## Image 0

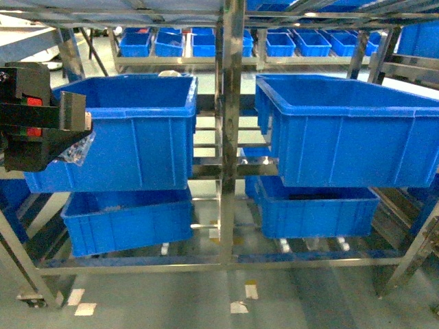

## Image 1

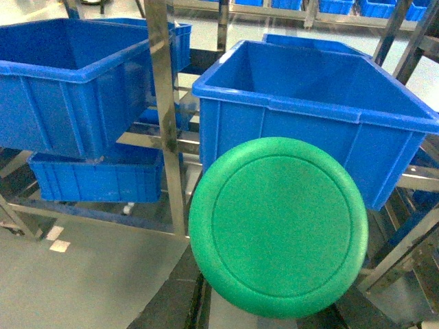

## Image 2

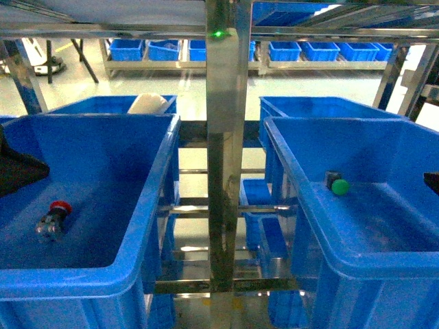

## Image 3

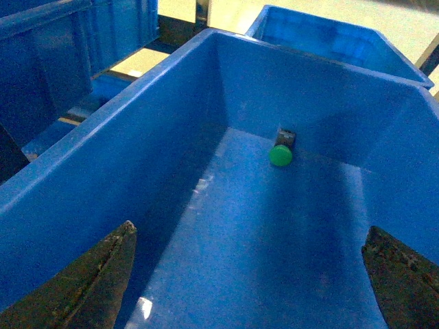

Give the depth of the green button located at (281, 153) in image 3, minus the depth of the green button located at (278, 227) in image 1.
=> 38.5 centimeters
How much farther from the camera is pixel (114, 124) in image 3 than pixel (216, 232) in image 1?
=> 16.4 centimeters
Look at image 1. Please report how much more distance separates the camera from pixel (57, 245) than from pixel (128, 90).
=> 55.2 centimeters
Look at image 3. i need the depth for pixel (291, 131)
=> 50.3 centimeters
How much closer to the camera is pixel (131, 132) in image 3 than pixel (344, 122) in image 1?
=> 11.6 centimeters
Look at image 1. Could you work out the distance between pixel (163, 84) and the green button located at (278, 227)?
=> 51.7 centimeters
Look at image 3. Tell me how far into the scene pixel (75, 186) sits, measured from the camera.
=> 19.9 centimeters
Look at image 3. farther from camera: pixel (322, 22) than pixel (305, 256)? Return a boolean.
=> true
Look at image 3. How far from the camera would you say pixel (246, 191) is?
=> 42.4 centimeters
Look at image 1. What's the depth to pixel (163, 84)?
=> 53.2 centimeters
